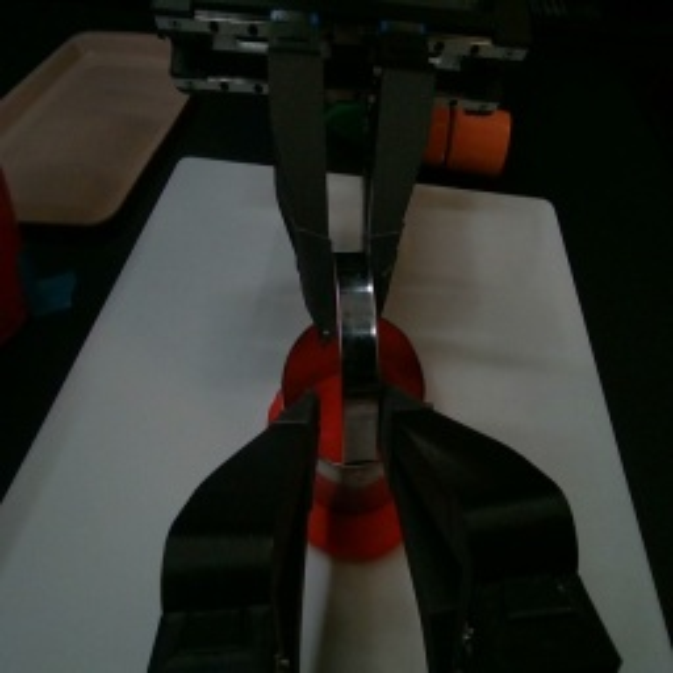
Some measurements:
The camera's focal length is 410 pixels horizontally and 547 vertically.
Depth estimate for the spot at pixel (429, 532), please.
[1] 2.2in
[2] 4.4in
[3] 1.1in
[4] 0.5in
2
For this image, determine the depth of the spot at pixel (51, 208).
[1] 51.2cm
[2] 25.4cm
2
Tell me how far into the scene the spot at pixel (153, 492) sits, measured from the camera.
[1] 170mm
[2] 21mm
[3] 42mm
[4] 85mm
1
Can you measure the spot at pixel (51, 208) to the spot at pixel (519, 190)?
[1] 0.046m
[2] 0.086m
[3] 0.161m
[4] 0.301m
4
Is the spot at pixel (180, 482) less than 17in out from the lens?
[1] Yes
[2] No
1
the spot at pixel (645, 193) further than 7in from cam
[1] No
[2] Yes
2
